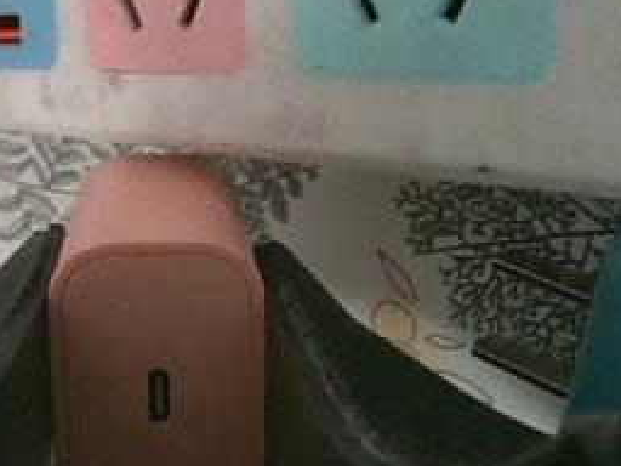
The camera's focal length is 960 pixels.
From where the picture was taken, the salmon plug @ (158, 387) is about 120 mm away.
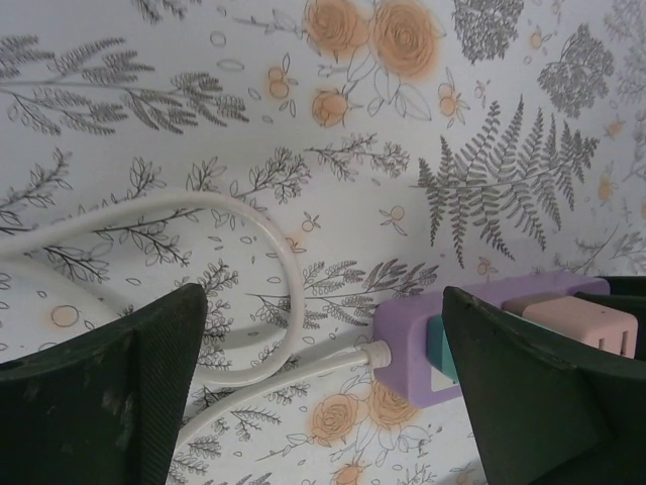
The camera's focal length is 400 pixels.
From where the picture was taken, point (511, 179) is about 246 mm away.
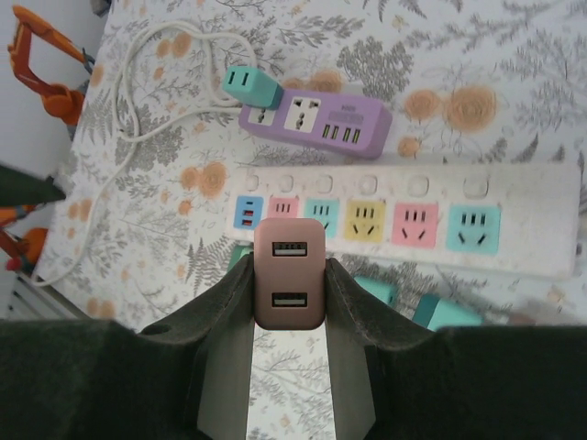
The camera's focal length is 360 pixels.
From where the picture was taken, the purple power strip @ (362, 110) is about 318 mm away.
